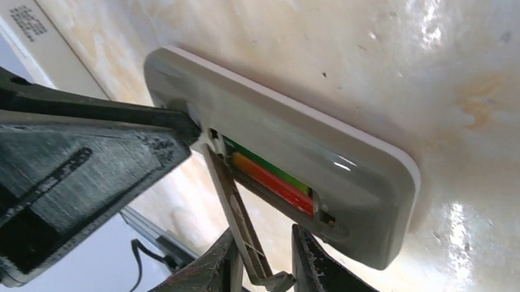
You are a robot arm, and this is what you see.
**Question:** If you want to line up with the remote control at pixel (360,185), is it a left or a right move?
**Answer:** right

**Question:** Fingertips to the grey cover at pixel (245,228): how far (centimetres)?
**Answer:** 1.4

